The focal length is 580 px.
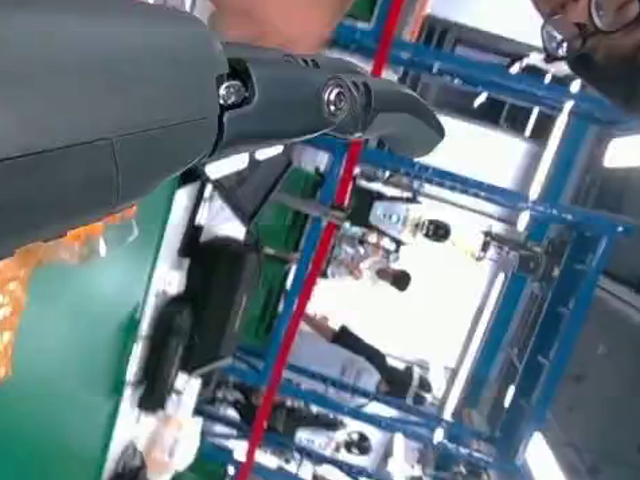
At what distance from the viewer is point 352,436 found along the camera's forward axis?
366.5 centimetres

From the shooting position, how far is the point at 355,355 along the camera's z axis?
2.977m

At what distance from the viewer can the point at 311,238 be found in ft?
8.183

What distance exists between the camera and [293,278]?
2.600 m

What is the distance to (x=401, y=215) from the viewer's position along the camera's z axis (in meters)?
3.627
